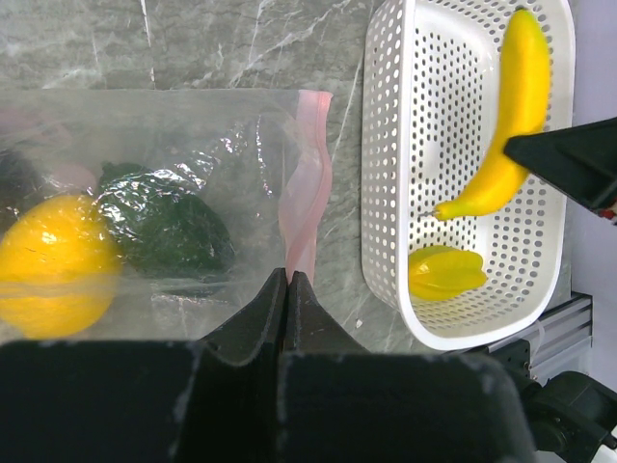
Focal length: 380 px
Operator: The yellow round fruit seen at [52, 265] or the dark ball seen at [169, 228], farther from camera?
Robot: The dark ball
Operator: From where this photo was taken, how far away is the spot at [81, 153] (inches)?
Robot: About 10.2in
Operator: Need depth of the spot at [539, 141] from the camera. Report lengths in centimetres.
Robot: About 28.1cm
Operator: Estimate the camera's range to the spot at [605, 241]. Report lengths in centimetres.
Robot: About 60.2cm
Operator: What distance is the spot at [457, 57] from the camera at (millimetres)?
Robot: About 421mm
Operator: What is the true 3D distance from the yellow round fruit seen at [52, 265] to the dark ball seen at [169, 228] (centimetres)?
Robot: About 7.3cm
